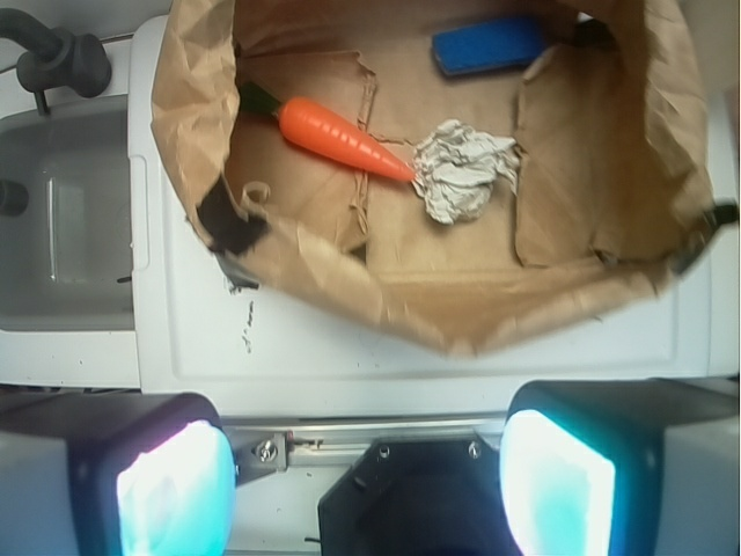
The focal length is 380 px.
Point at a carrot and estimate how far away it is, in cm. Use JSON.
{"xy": [309, 124], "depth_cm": 24.2}
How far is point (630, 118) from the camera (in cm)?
22.8
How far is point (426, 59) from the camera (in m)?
0.260
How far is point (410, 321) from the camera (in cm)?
13.3
